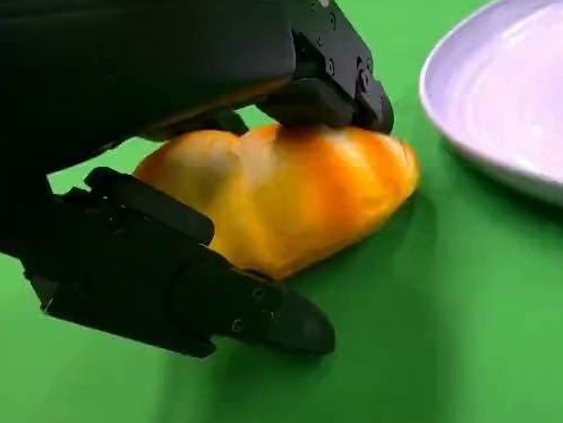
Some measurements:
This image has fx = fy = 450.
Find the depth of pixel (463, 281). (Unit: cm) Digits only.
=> 12.8
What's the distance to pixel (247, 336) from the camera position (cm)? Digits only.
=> 10.8
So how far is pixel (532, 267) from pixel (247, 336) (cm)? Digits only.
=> 8.1
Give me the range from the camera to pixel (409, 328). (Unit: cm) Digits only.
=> 12.4
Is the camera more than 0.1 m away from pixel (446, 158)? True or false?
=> True.
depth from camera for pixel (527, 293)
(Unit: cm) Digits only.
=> 11.6
